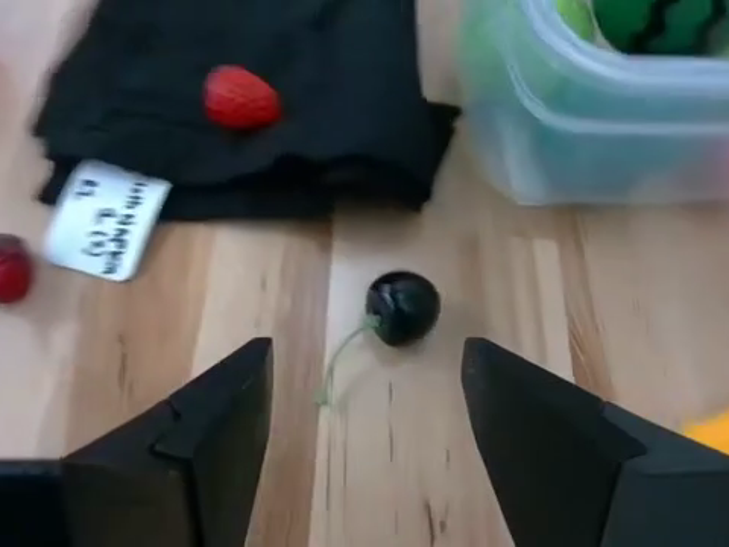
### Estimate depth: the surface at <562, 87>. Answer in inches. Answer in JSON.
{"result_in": 5.2}

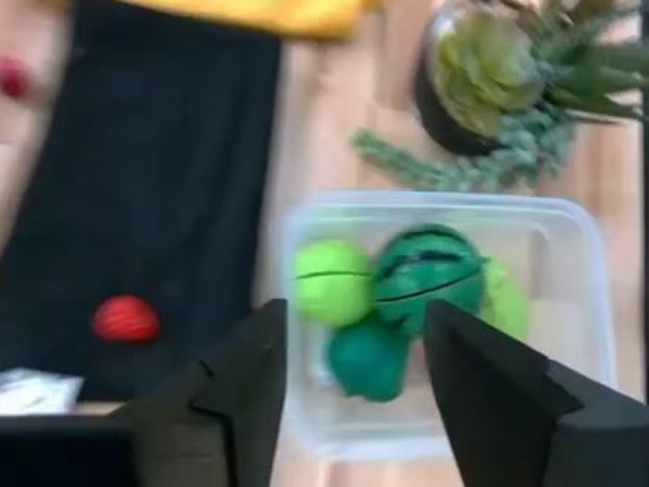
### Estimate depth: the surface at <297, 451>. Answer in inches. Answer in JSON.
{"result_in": 11.3}

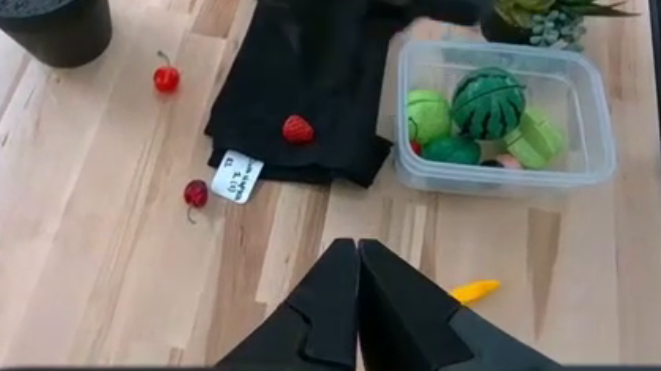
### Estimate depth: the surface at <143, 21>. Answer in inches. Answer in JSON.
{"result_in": 20.2}

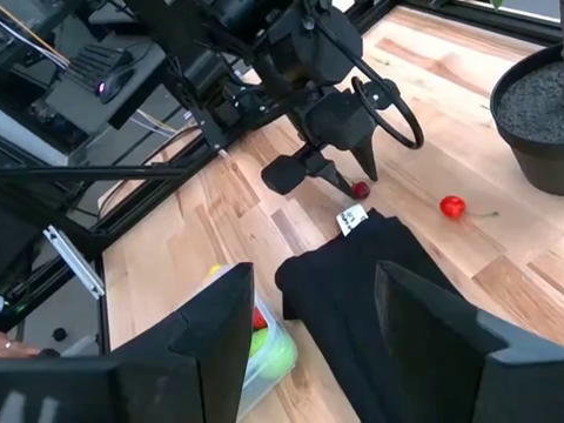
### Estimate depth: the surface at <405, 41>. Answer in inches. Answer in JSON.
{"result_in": 24.6}

